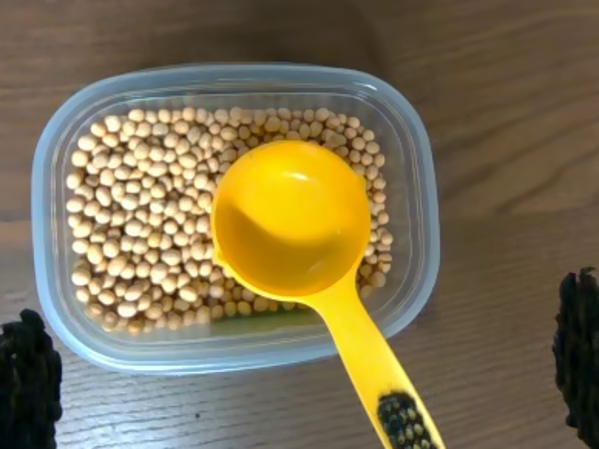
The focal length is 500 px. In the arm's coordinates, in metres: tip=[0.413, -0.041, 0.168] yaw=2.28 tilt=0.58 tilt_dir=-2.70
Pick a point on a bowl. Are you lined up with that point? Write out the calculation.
Bowl: at (257, 341)
Where the gripper would land: (237, 285)
Error right in the picture ≈ 0.007 m
Error up in the picture ≈ -0.021 m
Picture right, in the arm's axes = (cos(yaw), sin(yaw)) = (cos(2.28), sin(2.28)) = (-0.651, 0.759)
Picture up, in the arm's axes = (-sin(yaw), cos(yaw)) = (-0.759, -0.651)
Move = error right · picture right + error up · picture up = 0.007 · (-0.651, 0.759) + (-0.021) · (-0.759, -0.651) = (0.011, 0.019) m
Goal = tip + move = (0.413, -0.041) + (0.011, 0.019) = (0.424, -0.022) m
Length of the move = √(0.011² + 0.019²) = 0.022 m
Lined up (within 0.02 m)? 0.022 ≥ 0.02, so no
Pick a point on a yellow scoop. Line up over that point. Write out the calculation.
Yellow scoop: at (291, 201)
Where the gripper would land: (237, 285)
Error right in the picture ≈ 0.021 m
Error up in the picture ≈ 0.036 m
Picture right, in the arm's axes = (cos(yaw), sin(yaw)) = (cos(2.28), sin(2.28)) = (-0.651, 0.759)
Picture up, in the arm's axes = (-sin(yaw), cos(yaw)) = (-0.759, -0.651)
Move = error right · picture right + error up · picture up = 0.021 · (-0.651, 0.759) + 0.036 · (-0.759, -0.651) = (-0.041, -0.007) m
Goal = tip + move = (0.413, -0.041) + (-0.041, -0.007) = (0.372, -0.048) m
Length of the move = √((-0.041)² + (-0.007)²) = 0.042 m
Lined up before moving (within 0.02 m)? 0.042 ≥ 0.02, so no
